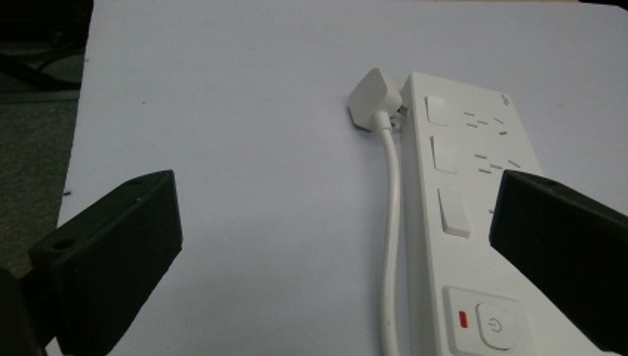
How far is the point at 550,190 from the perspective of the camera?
7.7cm

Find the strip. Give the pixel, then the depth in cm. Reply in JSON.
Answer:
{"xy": [452, 186], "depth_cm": 18.8}

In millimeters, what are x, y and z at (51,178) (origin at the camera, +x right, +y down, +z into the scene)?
(-737, 1, 892)

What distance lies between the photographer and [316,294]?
0.16m

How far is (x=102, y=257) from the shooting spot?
6.1cm

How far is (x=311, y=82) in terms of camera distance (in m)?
0.27

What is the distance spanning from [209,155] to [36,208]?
917 mm

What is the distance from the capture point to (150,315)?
0.467 ft

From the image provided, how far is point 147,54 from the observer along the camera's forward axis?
0.845 ft

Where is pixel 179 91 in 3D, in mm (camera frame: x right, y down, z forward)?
(-99, -64, 237)

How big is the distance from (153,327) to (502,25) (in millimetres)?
506

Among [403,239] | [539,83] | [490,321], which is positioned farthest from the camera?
[539,83]

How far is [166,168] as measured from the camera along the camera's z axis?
192 mm

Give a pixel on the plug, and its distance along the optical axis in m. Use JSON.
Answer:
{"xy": [373, 100], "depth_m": 0.226}

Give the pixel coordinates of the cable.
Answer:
(390, 223)

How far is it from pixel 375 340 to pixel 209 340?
0.250 ft

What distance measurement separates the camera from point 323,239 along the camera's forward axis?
18.0 cm

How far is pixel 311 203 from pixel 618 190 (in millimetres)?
241

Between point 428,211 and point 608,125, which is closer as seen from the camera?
point 428,211

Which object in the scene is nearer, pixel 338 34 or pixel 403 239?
pixel 403 239
